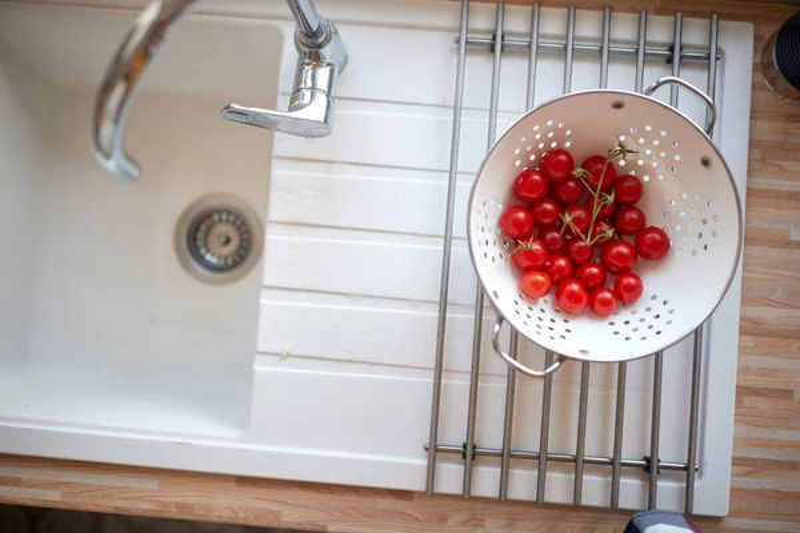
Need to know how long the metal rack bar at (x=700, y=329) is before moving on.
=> 18.6 inches
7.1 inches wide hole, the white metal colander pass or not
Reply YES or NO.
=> NO
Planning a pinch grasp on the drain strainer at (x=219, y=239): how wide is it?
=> 3.8 inches
